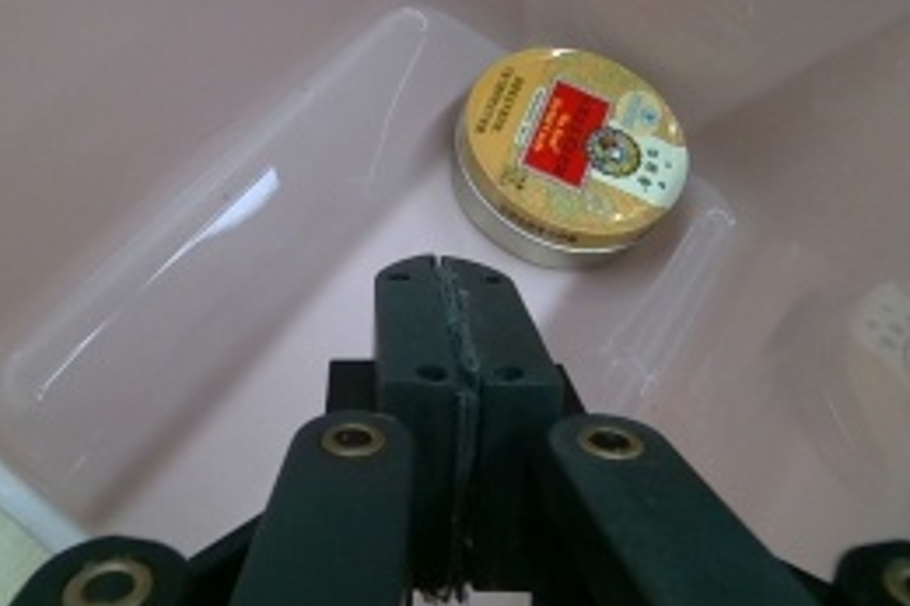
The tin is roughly 0.068 meters across.
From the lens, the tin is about 0.221 meters away.
